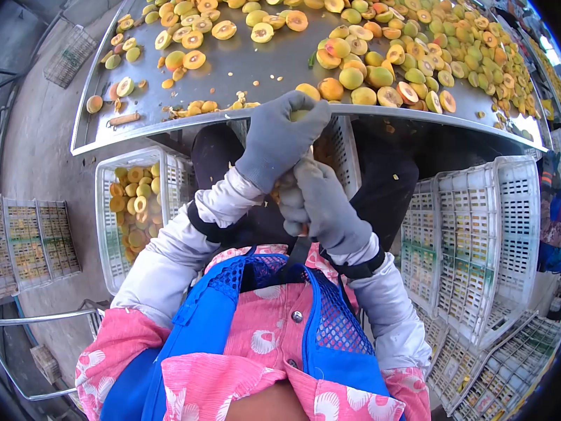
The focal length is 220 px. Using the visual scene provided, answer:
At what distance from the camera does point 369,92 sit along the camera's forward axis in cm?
41.4

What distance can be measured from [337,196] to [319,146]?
0.570 m

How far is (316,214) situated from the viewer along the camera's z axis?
24.1 centimetres

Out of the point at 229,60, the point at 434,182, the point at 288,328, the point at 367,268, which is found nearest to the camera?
the point at 288,328

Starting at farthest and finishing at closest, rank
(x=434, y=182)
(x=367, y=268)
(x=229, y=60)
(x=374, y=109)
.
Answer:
1. (x=434, y=182)
2. (x=229, y=60)
3. (x=374, y=109)
4. (x=367, y=268)

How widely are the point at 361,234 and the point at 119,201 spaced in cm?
85.8

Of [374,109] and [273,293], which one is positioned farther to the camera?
[374,109]

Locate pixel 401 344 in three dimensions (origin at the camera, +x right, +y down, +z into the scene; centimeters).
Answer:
(16.2, 17.8, 21.1)

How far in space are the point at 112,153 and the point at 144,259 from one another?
1017 mm

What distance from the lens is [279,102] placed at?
0.213 meters

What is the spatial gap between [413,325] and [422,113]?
1.497 ft

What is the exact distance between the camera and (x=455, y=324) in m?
0.437

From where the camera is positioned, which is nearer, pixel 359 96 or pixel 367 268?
pixel 367 268

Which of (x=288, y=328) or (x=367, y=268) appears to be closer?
(x=288, y=328)

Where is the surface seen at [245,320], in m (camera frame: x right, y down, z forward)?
(-0.039, 0.131, 0.229)

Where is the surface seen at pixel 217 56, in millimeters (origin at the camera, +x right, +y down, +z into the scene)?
(-164, -411, 451)

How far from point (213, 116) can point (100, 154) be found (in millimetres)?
1050

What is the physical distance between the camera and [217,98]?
0.450m

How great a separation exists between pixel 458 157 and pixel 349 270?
1.388 meters

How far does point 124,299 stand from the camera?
0.182 m

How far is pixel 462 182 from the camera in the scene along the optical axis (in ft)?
1.443

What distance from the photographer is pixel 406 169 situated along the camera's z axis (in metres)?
0.429

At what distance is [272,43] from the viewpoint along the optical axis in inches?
17.90
